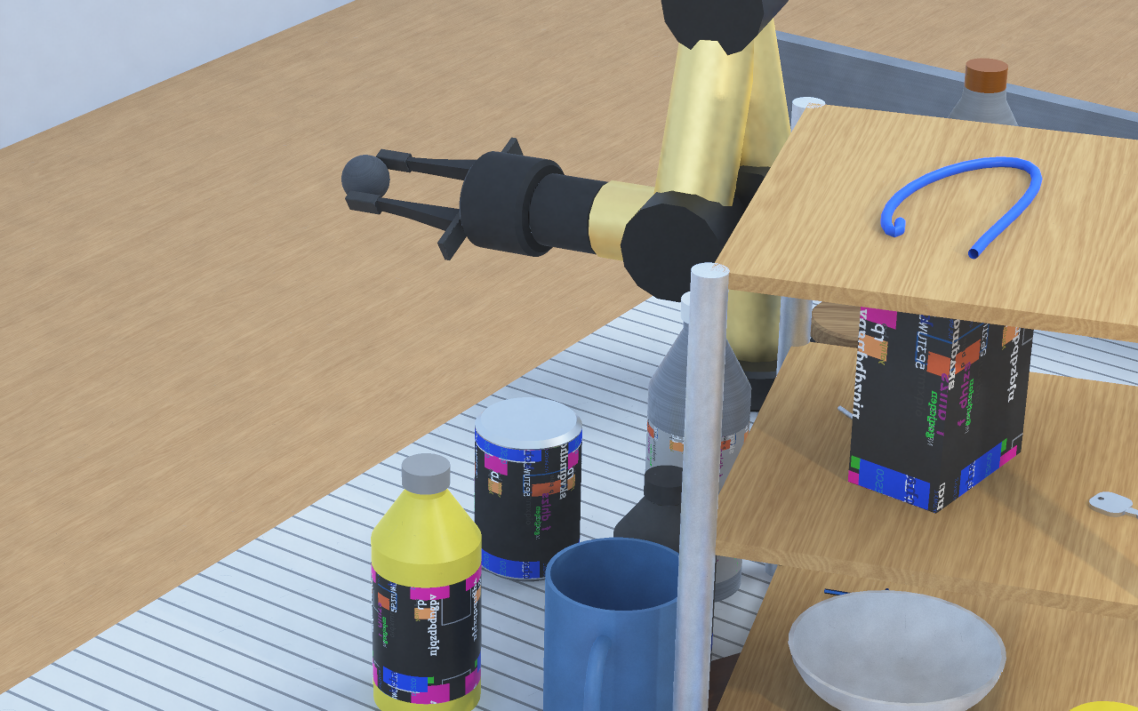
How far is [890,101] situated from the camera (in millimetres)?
2263

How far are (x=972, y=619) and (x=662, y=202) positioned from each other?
420 millimetres

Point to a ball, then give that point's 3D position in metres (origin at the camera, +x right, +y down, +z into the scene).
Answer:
[365, 175], at (-0.165, -0.146, 2.140)

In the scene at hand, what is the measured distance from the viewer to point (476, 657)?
167.4 cm

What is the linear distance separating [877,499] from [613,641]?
180 millimetres

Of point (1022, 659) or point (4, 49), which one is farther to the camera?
point (4, 49)

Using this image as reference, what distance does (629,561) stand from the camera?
65.71 inches

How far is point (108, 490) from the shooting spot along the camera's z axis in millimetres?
3347

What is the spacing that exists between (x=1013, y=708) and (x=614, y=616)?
28.1cm

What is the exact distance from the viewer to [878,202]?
5.089ft

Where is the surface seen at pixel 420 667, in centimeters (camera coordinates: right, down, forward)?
(-9.3, 19.5, 165.2)

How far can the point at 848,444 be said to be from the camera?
1638mm

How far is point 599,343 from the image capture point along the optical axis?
218.1 centimetres

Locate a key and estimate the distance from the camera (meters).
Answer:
[1112, 505], 1.568 meters

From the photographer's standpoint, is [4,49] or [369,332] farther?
[4,49]

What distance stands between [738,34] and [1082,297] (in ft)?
1.894

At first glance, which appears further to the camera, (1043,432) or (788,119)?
(788,119)

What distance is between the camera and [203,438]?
3.479 meters

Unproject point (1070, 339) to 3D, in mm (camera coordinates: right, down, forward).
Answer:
(419, -14, 2205)
